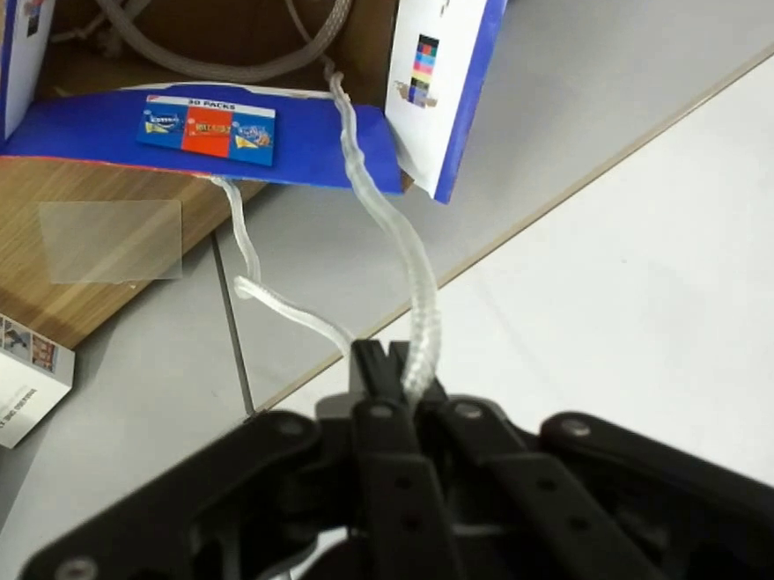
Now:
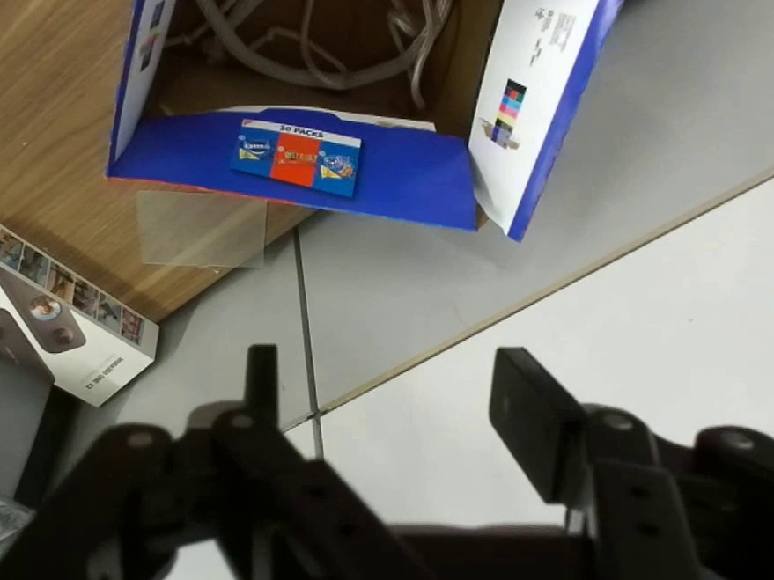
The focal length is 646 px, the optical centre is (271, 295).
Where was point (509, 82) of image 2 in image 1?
[421, 37]
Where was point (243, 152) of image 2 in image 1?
[150, 126]
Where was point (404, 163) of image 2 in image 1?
[322, 132]
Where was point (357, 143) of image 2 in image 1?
[272, 114]
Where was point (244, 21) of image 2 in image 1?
[141, 13]
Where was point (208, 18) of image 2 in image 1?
[102, 6]
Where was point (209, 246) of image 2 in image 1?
[123, 260]
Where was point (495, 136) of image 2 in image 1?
[411, 97]
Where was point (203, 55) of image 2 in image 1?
[99, 49]
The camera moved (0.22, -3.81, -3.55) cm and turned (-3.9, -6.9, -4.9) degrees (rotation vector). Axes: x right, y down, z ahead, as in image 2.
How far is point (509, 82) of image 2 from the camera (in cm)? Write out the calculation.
Same point in image 1: (421, 37)
Lens distortion: small
Without the rotation = (421, 37) rotated by (3.9, 6.9, 4.9) degrees = (537, -9)
Parallax in y = -9 - 82 = -91 px
Pixels from centre = -9 - 295 = -304 px
Depth = (focal length · move down - pixels from centre · move ahead) / parallax = (646 · (-3.81) - (-304) · (-3.55)) / (-91) = (-2461.26 - 1079.2) / (-91) = -3540.46 / (-91) = 38.9 cm
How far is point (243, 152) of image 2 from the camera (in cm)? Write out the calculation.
Same point in image 1: (150, 126)
Lens distortion: small
Without the rotation = (150, 126) rotated by (3.9, 6.9, 4.9) degrees = (244, 74)
Parallax in y = 74 - 152 = -78 px
Pixels from centre = 74 - 295 = -221 px
Depth = (focal length · move down - pixels from centre · move ahead) / parallax = (646 · (-3.81) - (-221) · (-3.55)) / (-78) = (-2461.26 - 784.55) / (-78) = -3245.81 / (-78) = 41.6 cm
